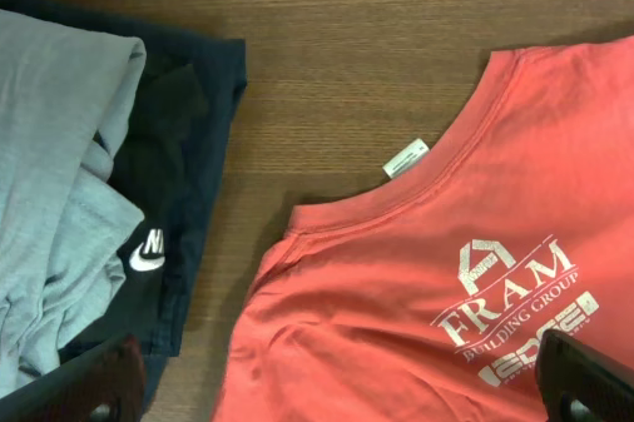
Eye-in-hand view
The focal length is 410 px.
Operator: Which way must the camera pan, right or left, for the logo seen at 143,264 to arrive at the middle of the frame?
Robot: left
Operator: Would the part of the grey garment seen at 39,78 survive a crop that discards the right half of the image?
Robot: yes
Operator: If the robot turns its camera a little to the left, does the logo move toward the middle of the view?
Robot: yes
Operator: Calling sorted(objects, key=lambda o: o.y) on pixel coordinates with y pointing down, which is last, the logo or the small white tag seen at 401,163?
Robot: the logo
